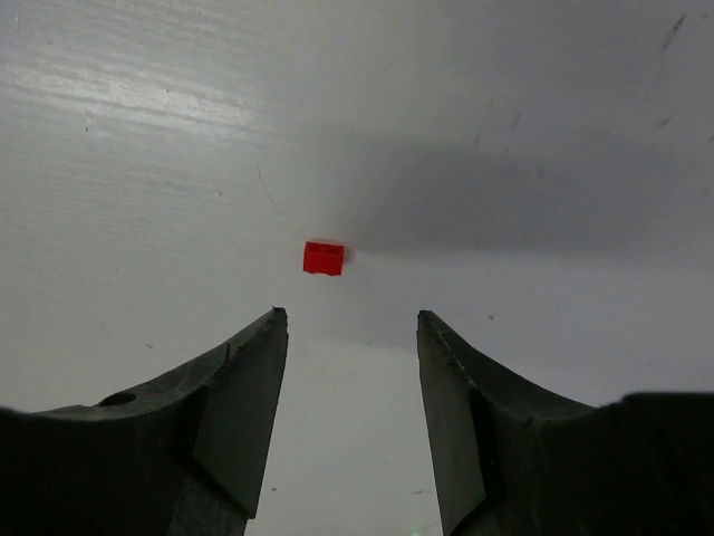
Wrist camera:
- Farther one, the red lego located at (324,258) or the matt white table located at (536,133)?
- the red lego
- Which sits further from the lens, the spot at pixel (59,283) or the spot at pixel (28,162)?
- the spot at pixel (59,283)
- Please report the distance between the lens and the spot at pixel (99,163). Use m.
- 0.157 m
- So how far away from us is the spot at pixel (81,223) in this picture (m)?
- 0.171 m
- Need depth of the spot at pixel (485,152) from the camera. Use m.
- 0.155 m
